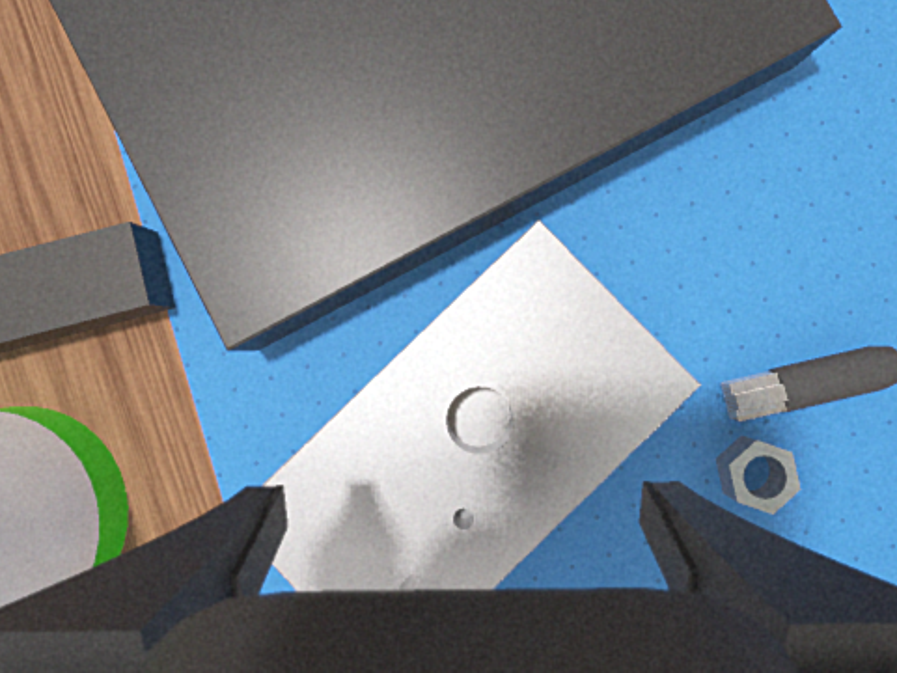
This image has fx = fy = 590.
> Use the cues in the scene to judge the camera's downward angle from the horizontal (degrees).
88
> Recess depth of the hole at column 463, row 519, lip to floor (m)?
0.01
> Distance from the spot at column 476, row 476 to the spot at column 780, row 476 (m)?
0.09
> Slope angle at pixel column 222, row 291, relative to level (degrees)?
0
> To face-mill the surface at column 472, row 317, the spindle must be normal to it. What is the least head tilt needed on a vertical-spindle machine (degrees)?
0
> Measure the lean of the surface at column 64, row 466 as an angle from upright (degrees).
0
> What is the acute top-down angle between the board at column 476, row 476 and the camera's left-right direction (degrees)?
44
